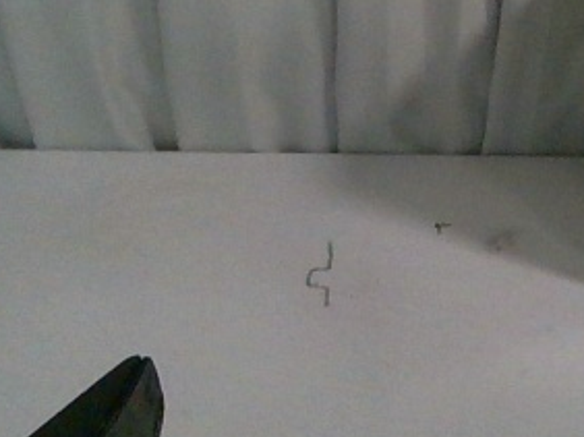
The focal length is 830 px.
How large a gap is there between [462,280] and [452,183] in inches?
4.86

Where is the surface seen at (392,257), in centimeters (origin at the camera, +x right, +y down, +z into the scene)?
(6.8, 2.6, 55.6)

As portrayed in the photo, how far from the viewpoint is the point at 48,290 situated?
1.804 feet

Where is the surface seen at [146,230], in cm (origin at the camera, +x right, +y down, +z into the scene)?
(-10.1, 0.8, 60.1)

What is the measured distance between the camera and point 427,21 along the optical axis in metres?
0.584

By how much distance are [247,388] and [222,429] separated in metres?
0.032

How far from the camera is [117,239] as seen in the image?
594 mm

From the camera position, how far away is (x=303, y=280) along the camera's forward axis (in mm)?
543

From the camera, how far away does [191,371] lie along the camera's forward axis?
18.91 inches

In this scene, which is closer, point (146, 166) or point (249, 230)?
point (249, 230)

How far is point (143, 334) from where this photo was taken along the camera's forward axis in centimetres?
51.1

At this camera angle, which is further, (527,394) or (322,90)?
(322,90)

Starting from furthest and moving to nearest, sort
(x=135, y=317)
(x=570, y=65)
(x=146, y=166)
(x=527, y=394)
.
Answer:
(x=146, y=166), (x=570, y=65), (x=135, y=317), (x=527, y=394)

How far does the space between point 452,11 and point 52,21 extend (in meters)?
0.282

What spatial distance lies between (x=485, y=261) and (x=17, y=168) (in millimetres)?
378

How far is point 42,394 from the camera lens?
0.477m

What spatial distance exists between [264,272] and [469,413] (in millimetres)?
176

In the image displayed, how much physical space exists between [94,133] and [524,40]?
1.093 feet

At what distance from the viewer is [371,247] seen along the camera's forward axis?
0.569 meters

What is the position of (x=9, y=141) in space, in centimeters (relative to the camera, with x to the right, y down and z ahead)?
(-22.3, -6.2, 69.4)

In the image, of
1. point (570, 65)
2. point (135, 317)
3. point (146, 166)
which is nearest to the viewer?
point (135, 317)

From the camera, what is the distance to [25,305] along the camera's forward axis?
54.0 cm
